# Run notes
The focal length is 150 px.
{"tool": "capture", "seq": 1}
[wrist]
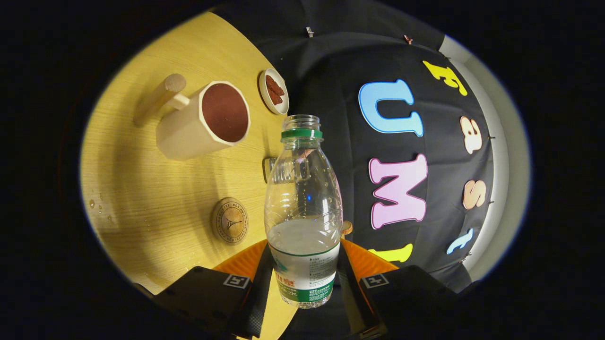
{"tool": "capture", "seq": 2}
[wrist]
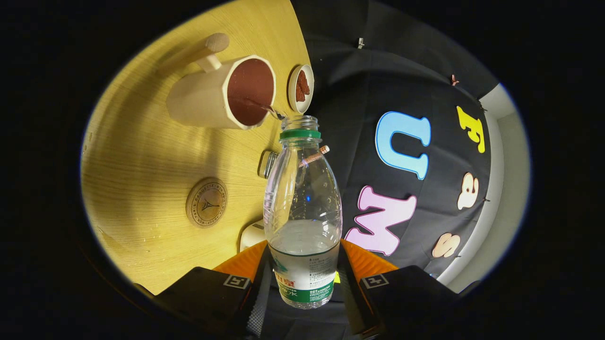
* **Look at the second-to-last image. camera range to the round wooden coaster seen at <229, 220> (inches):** 10
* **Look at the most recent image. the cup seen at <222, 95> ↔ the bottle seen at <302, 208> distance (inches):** 4
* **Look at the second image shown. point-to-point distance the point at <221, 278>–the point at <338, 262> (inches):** 4
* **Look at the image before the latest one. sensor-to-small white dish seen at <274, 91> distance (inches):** 20
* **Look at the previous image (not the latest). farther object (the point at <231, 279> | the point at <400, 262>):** point at <400, 262>
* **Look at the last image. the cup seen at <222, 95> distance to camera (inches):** 3
